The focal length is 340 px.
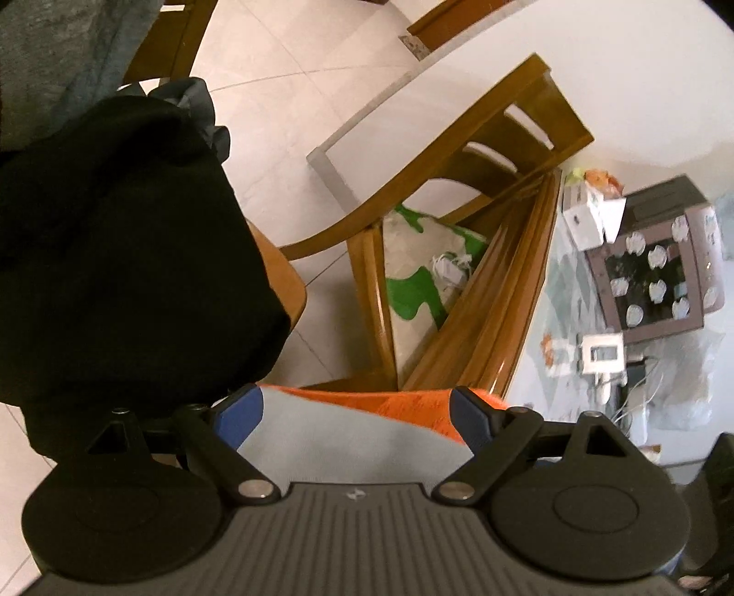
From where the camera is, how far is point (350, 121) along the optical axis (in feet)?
3.329

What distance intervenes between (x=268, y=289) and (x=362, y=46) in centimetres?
197.6

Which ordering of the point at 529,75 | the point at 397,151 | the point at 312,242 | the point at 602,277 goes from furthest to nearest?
the point at 397,151, the point at 312,242, the point at 602,277, the point at 529,75

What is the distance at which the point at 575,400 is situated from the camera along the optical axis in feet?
1.321

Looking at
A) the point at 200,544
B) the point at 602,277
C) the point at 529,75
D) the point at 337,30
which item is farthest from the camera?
the point at 337,30

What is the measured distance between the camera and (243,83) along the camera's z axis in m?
1.064

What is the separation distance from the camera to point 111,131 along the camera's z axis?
0.226 meters

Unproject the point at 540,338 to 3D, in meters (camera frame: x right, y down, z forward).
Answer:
(0.195, 0.033, 0.333)

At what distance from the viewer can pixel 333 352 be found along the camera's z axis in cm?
105.8

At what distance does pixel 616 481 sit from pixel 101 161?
0.382 m

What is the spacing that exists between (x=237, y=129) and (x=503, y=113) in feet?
2.997

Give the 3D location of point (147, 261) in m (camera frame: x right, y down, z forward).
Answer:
(-0.200, -0.045, 0.277)

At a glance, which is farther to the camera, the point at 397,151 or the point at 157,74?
the point at 397,151

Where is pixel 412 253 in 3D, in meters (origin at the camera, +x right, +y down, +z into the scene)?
(0.114, -0.119, 0.734)

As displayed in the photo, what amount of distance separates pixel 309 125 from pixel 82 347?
4.115 feet

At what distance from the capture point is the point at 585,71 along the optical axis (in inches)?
21.19

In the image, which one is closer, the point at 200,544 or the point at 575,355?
the point at 200,544

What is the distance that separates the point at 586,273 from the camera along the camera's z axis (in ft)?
1.906

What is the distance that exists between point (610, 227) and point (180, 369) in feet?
2.442

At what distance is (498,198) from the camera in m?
0.789

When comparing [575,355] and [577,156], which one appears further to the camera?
[577,156]

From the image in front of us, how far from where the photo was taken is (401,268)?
0.706 metres

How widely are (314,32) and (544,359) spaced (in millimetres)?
1931
